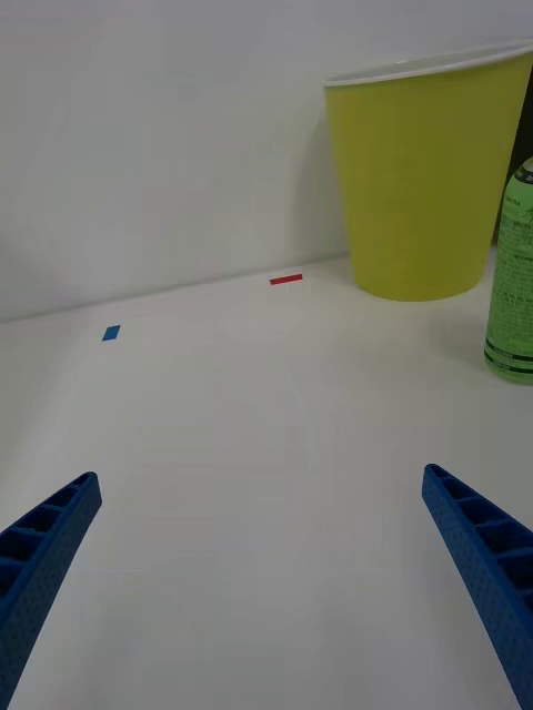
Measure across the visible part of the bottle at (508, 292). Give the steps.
True size ≈ 15.7 cm
Opposite edges: (508, 181), (508, 379)
Size in pixels = 379 − 181 = 198 px
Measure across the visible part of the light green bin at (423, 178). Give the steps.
True size ≈ 27.3 cm
Opposite edges: (426, 62), (466, 290)
Size in pixels = √((466 − 426)² + (290 − 62)²) = 231 px
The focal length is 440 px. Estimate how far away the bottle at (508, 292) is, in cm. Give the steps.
Depth = focal length × true size / size in pixels = 440 × 15.7 / 198 = 34.9 cm
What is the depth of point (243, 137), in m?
0.543
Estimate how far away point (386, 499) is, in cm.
28.2
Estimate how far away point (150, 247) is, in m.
0.612
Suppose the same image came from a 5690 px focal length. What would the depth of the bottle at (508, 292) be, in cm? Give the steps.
Depth = focal length × true size / size in pixels = 5690 × 15.7 / 198 = 451.2 cm
